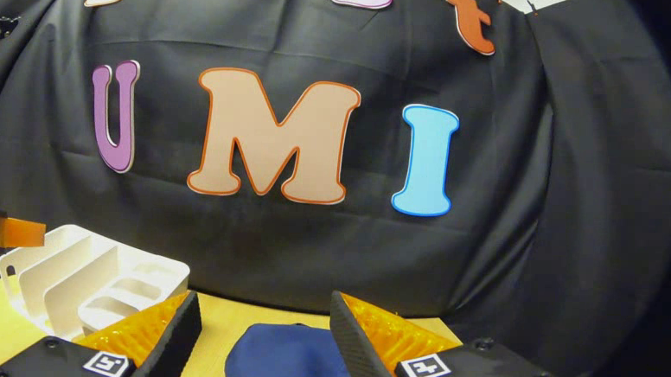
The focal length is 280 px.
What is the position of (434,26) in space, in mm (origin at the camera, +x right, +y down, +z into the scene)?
(323, -520, 644)

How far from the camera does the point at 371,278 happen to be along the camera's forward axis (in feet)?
2.261

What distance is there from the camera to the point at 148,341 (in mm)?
74

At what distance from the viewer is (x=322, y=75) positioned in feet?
1.965

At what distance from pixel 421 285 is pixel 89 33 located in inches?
52.78

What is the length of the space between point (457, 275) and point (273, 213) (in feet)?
1.852

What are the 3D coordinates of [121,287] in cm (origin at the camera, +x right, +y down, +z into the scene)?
(-32.5, 18.8, 31.3)

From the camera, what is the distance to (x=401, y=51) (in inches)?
24.86

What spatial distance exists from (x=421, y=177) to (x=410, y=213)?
10.2 cm

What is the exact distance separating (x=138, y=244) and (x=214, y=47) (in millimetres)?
628

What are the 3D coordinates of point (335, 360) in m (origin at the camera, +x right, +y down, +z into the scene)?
(0.019, 0.346, 0.407)

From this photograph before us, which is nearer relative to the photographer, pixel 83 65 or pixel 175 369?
pixel 175 369

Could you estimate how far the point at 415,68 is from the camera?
2.103 feet

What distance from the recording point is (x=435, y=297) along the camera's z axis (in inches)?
28.53

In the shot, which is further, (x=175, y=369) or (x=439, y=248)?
(x=439, y=248)

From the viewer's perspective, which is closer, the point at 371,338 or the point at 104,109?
the point at 371,338

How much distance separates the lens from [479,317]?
0.753 meters

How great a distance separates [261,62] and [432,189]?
54.5cm

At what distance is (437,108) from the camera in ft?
2.151

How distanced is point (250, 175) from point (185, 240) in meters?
0.264

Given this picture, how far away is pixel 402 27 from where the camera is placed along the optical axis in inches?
24.73
